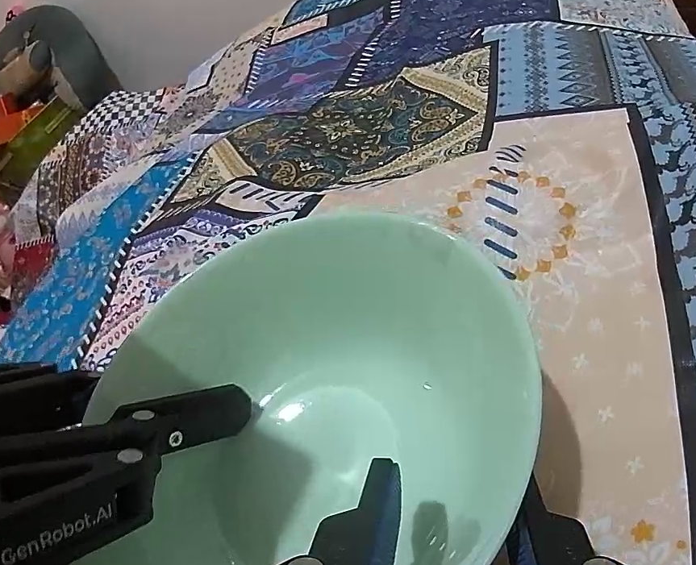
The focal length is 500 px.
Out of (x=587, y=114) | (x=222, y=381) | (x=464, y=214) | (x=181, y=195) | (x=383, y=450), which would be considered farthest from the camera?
(x=181, y=195)

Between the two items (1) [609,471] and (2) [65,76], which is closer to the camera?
(1) [609,471]

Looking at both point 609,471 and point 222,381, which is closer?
point 609,471

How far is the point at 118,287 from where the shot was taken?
12.86 inches

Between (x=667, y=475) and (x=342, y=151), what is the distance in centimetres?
30.2

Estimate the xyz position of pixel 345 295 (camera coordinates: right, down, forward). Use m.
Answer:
(-0.001, 0.004, 0.170)

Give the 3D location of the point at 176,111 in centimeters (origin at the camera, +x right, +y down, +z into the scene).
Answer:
(-27.1, -26.6, 70.8)

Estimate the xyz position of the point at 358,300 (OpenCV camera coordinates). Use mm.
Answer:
(4, 6, 168)

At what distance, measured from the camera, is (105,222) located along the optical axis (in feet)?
1.37

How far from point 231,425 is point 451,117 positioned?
26.3 centimetres

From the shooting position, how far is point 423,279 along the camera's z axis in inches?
5.83

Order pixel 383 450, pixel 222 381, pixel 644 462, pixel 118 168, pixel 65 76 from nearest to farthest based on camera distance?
pixel 644 462
pixel 383 450
pixel 222 381
pixel 118 168
pixel 65 76

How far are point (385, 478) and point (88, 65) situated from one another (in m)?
1.75

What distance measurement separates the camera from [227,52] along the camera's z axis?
73.2 centimetres

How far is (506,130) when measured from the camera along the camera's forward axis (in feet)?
0.99

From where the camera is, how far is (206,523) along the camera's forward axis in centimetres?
15.2

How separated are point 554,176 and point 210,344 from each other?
15.5 centimetres

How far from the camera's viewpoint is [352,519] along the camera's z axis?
9.0 cm

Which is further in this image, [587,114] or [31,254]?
[31,254]

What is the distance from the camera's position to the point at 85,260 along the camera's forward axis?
0.39 metres

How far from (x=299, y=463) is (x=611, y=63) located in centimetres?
33.5

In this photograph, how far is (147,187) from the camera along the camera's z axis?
0.43 metres

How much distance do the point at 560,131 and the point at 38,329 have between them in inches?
16.47
